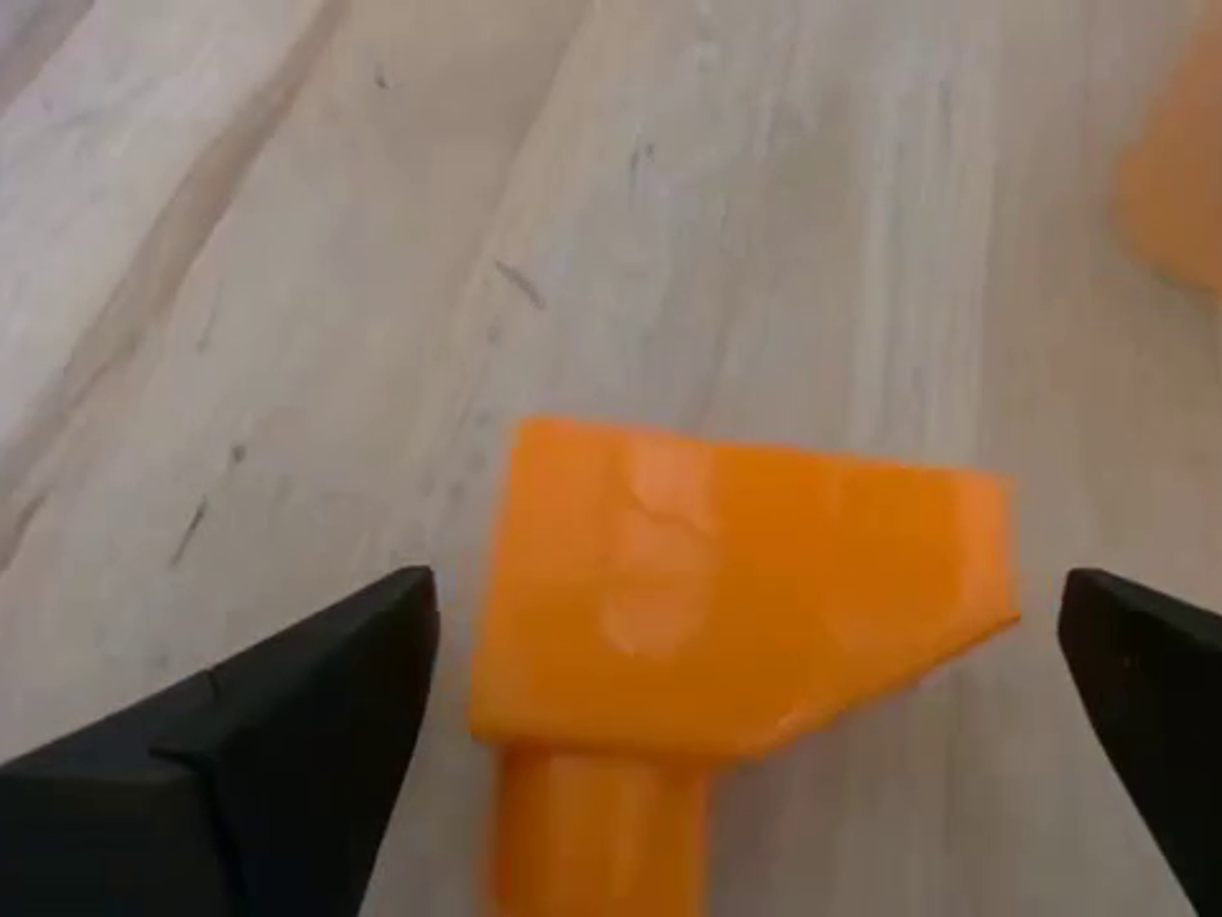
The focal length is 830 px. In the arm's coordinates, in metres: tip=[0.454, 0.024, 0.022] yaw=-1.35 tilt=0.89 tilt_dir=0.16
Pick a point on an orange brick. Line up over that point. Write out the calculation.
Orange brick: pixel (726, 612)
Going straight down, the gripper lands at: (759, 604)
Offset right in the image ≈ -0.007 m
Offset up in the image ≈ -0.008 m
Image right, in the arm's axes = (cos(yaw), sin(yaw)) = (cos(-1.35), sin(-1.35)) = (0.219, -0.976)
Image up, in the arm's axes = (-sin(yaw), cos(yaw)) = (0.976, 0.219)
Move = offset right × image right + offset up × image up = -0.007 × (0.219, -0.976) + (-0.008) × (0.976, 0.219) = (-0.009, 0.005) m
Target = tip + move = (0.454, 0.024) + (-0.009, 0.005) = (0.445, 0.029) m
Distance to move = √((-0.009)² + 0.005²) = 0.010 m
Lined up before moving (within 0.02 m)? 0.010 < 0.02, so yes
